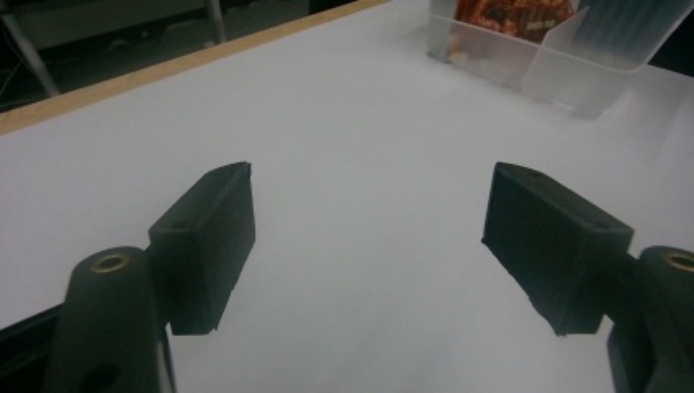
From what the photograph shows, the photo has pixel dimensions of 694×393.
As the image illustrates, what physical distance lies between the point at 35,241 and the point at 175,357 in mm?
132

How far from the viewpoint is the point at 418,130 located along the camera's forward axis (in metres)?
0.333

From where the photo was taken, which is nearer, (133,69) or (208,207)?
(208,207)

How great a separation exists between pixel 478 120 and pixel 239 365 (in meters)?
0.298

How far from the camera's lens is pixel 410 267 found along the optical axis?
22.7cm

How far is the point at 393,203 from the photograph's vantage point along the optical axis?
0.266 metres

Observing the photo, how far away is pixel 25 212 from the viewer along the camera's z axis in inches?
9.53

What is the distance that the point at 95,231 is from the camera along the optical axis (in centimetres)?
23.3

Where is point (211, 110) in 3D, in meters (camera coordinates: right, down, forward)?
(-0.129, -0.082, 0.338)

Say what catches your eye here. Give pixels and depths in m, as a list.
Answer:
- tub (565, 66): 0.343 m

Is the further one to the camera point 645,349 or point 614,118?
point 614,118

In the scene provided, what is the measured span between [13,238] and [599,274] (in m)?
0.308

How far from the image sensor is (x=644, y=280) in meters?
0.065

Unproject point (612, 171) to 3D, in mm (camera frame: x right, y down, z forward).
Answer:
(230, -22, 305)

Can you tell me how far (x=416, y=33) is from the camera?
0.493m

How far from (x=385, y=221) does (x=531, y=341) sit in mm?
113

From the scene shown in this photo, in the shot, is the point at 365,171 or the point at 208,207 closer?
the point at 208,207

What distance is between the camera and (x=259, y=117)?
0.335 metres
